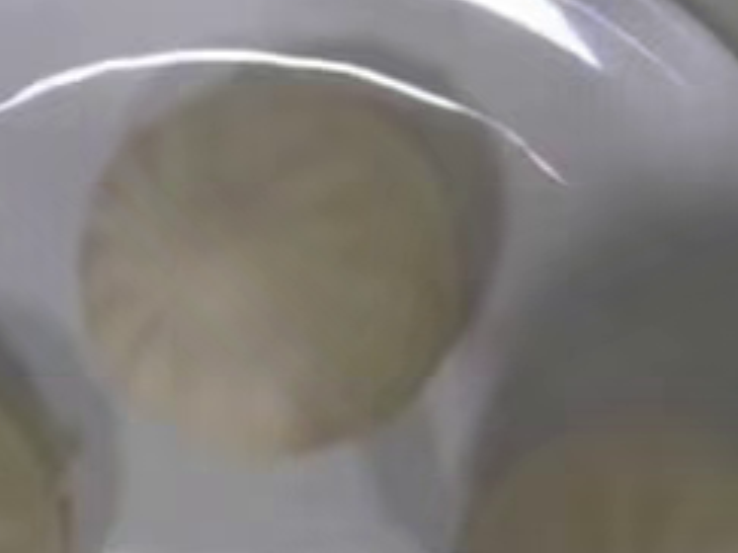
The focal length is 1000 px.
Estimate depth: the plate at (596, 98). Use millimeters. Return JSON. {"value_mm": 219}
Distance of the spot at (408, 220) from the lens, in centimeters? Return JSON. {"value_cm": 22.0}
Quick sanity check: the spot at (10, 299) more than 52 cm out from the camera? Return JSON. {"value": false}
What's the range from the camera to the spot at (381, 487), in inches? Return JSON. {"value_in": 9.3}
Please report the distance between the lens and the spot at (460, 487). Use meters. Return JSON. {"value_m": 0.234}
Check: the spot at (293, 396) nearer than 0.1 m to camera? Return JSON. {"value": false}
